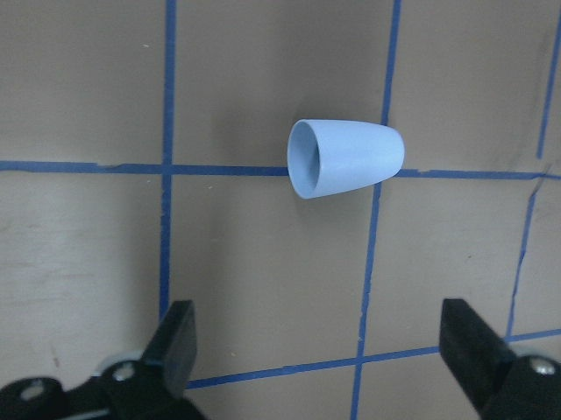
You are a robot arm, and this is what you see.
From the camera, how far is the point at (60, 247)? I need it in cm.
39.0 cm
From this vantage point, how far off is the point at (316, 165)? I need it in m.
0.440 m
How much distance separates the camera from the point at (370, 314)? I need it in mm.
514 mm
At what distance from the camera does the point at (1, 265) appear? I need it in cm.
37.7 cm
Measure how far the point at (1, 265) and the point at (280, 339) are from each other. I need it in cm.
29.4 cm
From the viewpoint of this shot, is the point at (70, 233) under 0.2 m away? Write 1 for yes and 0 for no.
0
